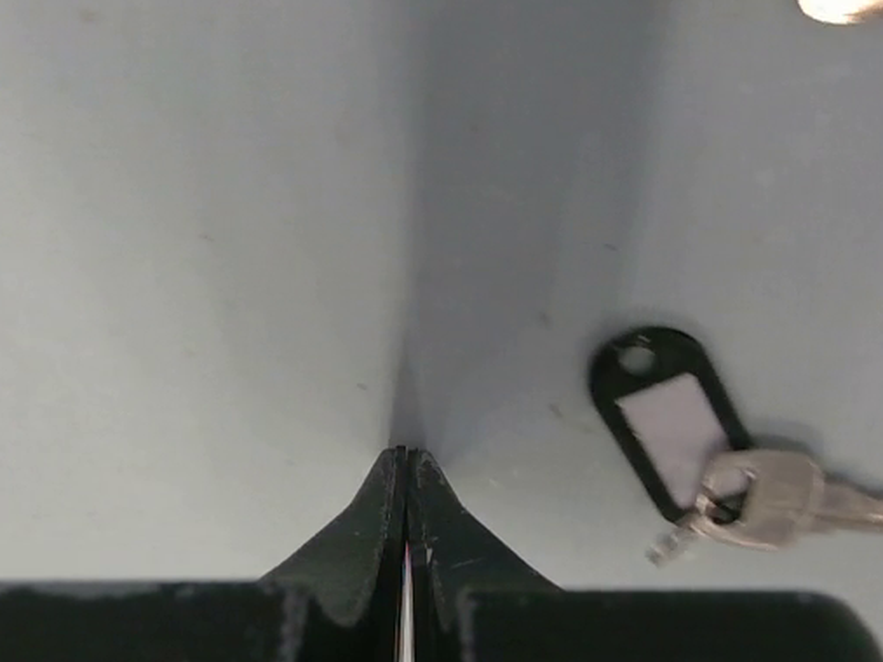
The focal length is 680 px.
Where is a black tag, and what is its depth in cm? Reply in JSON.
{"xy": [659, 396], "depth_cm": 12.3}
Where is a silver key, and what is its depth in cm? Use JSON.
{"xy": [791, 504], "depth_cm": 12.8}
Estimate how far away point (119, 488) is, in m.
0.186
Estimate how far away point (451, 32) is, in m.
0.100
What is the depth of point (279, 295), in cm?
13.5
